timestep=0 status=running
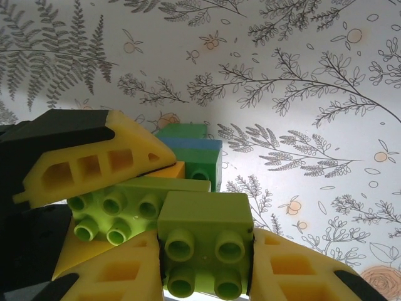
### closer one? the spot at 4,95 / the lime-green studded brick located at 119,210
lime-green studded brick located at 119,210

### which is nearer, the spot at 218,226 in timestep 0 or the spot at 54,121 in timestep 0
spot at 218,226 in timestep 0

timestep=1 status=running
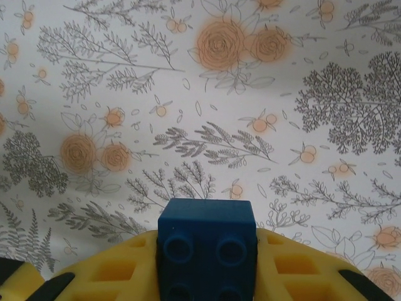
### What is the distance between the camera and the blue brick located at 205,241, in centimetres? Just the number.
7.7

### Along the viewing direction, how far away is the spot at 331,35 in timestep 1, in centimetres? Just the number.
19.6

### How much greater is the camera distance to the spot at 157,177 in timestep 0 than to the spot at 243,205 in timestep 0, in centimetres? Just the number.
2.1

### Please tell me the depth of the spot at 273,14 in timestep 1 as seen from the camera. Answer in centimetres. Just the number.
20.2

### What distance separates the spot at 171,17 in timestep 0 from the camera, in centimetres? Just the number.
17.7

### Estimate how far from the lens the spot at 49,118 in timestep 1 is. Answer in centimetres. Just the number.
24.8

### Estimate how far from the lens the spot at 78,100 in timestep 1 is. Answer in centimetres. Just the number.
24.1

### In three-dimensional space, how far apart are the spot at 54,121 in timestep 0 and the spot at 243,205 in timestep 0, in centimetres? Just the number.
8.3

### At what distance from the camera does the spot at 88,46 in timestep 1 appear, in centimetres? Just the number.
23.4

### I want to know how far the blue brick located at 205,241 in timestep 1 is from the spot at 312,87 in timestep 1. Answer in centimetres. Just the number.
17.4

